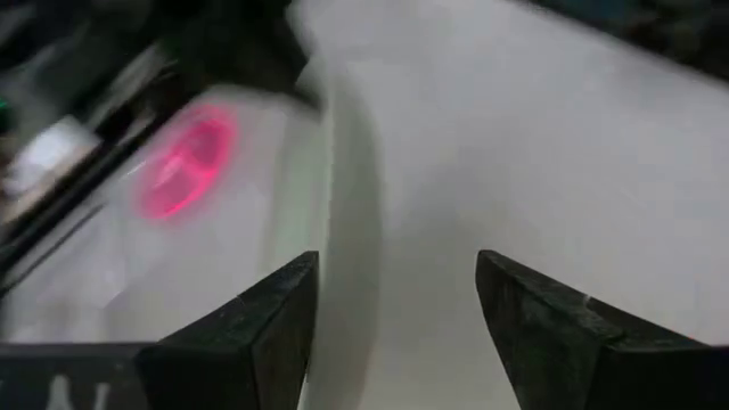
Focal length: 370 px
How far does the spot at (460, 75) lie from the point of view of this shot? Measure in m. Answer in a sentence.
Measured from the camera, the spot at (460, 75) is 0.322 m away.
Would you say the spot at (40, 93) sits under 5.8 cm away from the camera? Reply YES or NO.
NO.
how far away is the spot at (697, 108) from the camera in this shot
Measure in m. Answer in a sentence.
The depth of the spot at (697, 108) is 0.226 m.
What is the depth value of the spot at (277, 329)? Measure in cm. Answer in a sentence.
In this image, the depth of the spot at (277, 329) is roughly 7.0 cm.
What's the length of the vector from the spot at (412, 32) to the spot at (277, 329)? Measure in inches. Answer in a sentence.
A string stretched from the spot at (412, 32) to the spot at (277, 329) would measure 14.6 in.
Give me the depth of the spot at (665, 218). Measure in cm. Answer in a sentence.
The camera is separated from the spot at (665, 218) by 20.9 cm.
